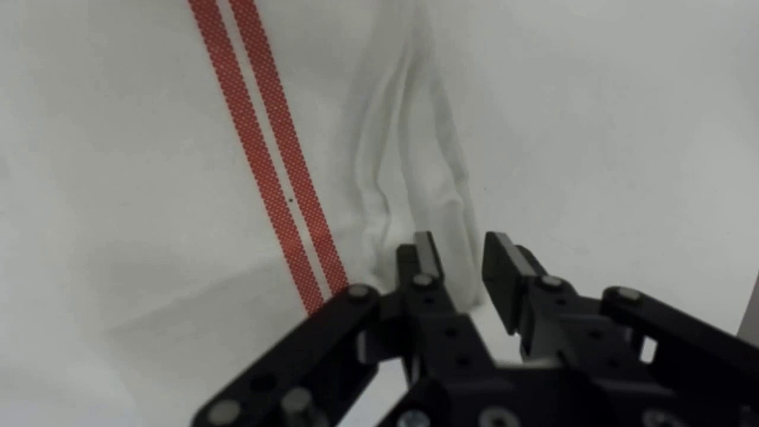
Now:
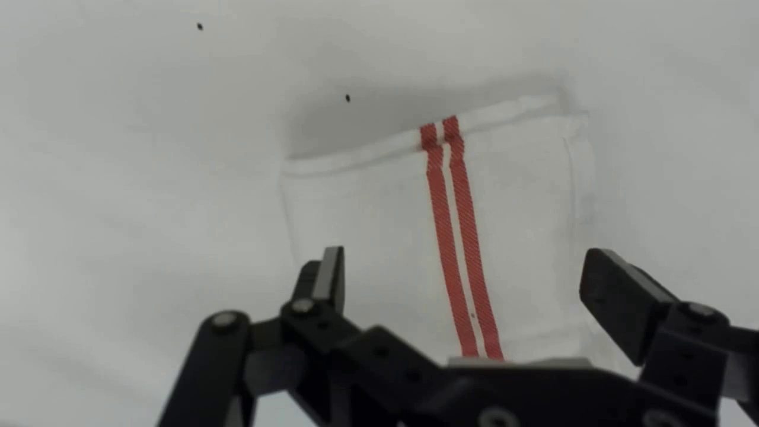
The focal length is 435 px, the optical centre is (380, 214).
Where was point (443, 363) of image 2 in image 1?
[266, 268]
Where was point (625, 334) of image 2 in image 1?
on the gripper
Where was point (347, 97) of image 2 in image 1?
out of view
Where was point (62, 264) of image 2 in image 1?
out of view
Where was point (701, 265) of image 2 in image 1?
[561, 131]
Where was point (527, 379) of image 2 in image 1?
on the gripper
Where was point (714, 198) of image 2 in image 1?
[570, 48]
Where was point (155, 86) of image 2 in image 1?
out of view
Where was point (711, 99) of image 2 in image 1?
out of view
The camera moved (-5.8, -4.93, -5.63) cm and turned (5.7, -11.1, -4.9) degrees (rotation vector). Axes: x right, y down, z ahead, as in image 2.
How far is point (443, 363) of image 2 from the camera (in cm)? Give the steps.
In image 1: (266, 268)
Lens distortion: small
Without the rotation = (266, 268) rotated by (-5.7, 11.1, 4.9) degrees = (346, 304)
Disparity in x = 346 − 443 = -97 px
Pixels from centre = 346 − 380 = -34 px
Depth = (focal length × move right − pixels from centre × move ahead) ÷ disparity = (435 × (-5.8) − (-34) × (-5.63)) ÷ (-97) = (-2523 − 191.42) ÷ (-97) = -2714.42 ÷ (-97) = 28.0 cm
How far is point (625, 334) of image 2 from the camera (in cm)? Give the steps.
In image 1: it moves with the camera, so can't triangulate
Depth by eye ≈ 13.4 cm
